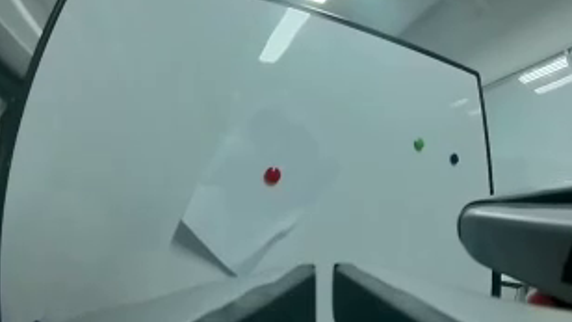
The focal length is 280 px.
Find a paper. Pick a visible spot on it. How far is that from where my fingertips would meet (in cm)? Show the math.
Where the fingertips would meet: at (339, 257), depth ≈ 11.0 cm
Paper: at (238, 216), depth ≈ 47.1 cm
Forward = object depth - fingertip depth = 47.1 - 11.0 = 36.1 cm
Right of the fingertips ≈ -15.2 cm
Down from the fingertips ≈ 10.2 cm
Distance = √(forward² + right² + down²) = √(36.1² + (-15.2)² + 10.2²) = 40.5 cm
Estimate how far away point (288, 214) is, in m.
0.510
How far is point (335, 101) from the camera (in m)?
0.616
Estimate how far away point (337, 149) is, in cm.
58.7
